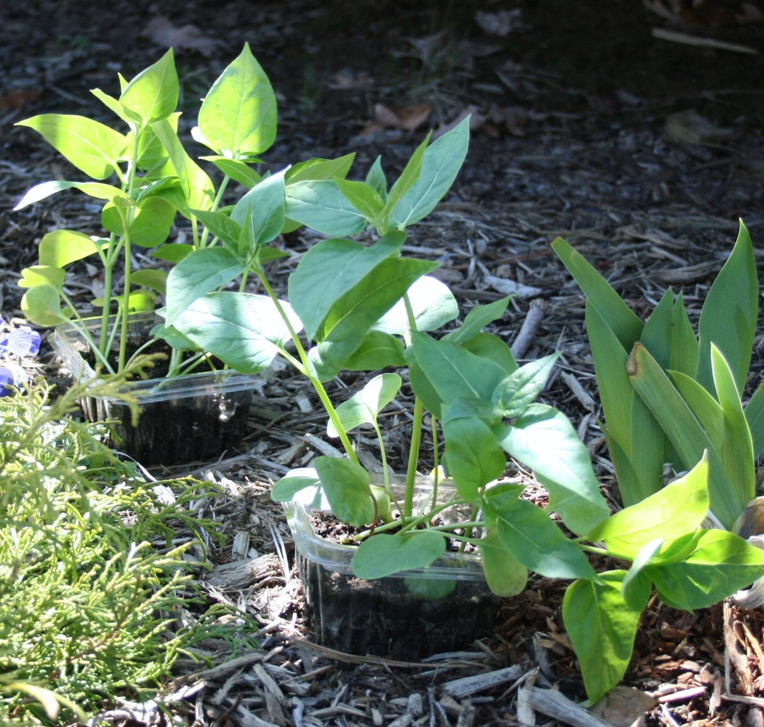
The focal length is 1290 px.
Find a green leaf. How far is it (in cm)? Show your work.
Position in the image: (730, 314)
Endpoints: (712, 391), (741, 221)
Size in the image = sqrt((741 - 712)^2 + (391 - 221)^2) = 172 px
True size ≈ 10.6 cm
Depth = focal length * true size / size in the image = 1290 * 10.6 / 172 = 79.5 cm
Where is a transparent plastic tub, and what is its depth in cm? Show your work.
Position in the image: (391, 596)
Endpoints: (298, 571), (493, 622)
Size in the image = sqrt((493 - 298)^2 + (622 - 571)^2) = 202 px
True size ≈ 11.4 cm
Depth = focal length * true size / size in the image = 1290 * 11.4 / 202 = 72.8 cm
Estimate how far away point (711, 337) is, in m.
0.79
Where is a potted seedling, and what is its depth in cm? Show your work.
Position in the image: (144, 226)
Endpoints: (138, 458), (169, 52)
Size in the image = sqrt((169 - 138)^2 + (458 - 52)^2) = 407 px
True size ≈ 27.8 cm
Depth = focal length * true size / size in the image = 1290 * 27.8 / 407 = 88.1 cm
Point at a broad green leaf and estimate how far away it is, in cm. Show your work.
Position in the image: (684, 432)
Endpoints: (633, 351), (738, 513)
Size in the image = sqrt((738 - 633)^2 + (513 - 351)^2) = 193 px
True size ≈ 11.2 cm
Depth = focal length * true size / size in the image = 1290 * 11.2 / 193 = 74.9 cm
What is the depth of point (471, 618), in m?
0.73
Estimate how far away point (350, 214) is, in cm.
68.5
